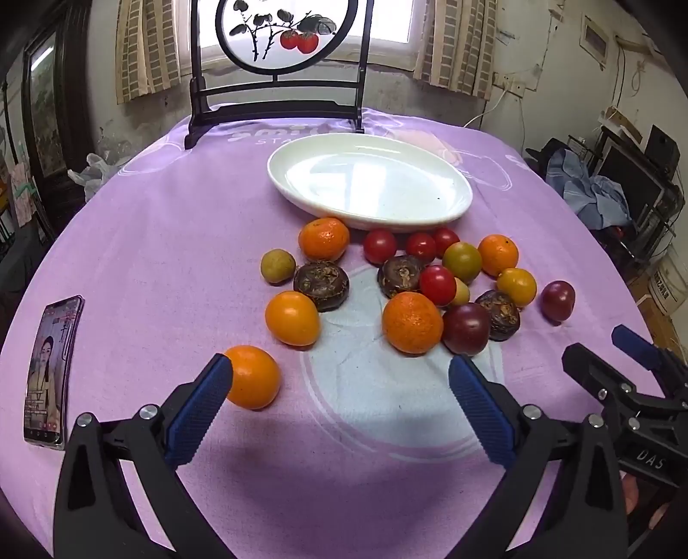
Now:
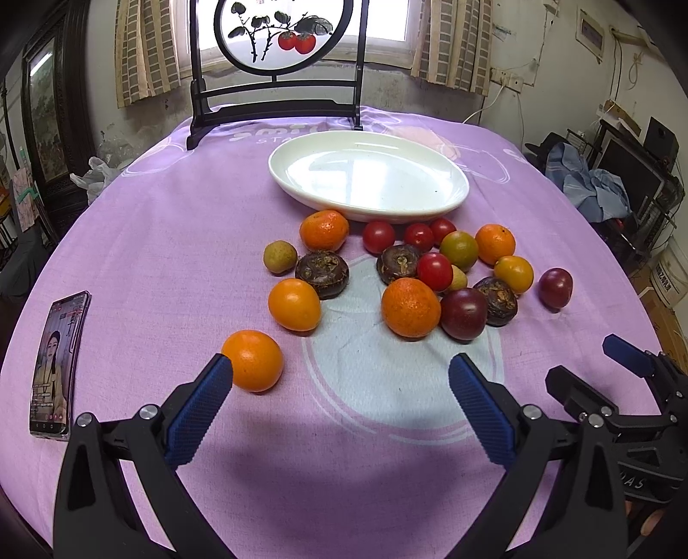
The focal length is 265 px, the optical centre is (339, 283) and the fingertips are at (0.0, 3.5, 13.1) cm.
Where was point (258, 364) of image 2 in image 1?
[255, 381]
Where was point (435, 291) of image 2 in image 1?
[438, 305]
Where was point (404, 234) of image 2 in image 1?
[406, 244]
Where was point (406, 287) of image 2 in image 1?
[409, 302]
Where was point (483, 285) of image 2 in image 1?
[486, 299]
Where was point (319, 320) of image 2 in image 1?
[317, 335]
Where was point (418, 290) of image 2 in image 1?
[421, 306]
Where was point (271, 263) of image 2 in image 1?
[269, 273]
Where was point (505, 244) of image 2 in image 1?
[508, 255]
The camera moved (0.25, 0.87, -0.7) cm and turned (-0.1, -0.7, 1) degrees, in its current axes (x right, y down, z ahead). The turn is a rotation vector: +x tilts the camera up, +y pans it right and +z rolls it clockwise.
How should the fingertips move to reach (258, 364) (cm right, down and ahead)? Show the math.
Match in image 1: (255, 381)
Lens distortion: too large to triangulate
Depth ≈ 13.9 cm
Right of the camera ≈ -4.6 cm
Down from the camera ≈ 4.6 cm
Offset = (right, down, depth) - fingertips = (-4.6, 4.6, 13.9) - (0.0, 3.5, 13.1) = (-4.6, 1.1, 0.8) cm
Is that point where the fingertips would close? maybe
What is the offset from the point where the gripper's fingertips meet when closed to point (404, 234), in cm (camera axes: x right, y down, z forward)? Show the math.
Match in image 1: (406, 244)
Lens distortion: small
With the camera's turn undone = (406, 244) rotated by (0.1, 0.7, -1) degrees = (409, 242)
Disparity in y = 242 - 234 = 8 px, too small to triangulate
Depth ≈ 23.7 cm
Right of the camera ≈ 6.0 cm
Down from the camera ≈ -4.5 cm
Offset = (right, down, depth) - fingertips = (6.0, -4.5, 23.7) - (0.0, 3.5, 13.1) = (6.0, -8.0, 10.6) cm
Is that point where the fingertips would close? no
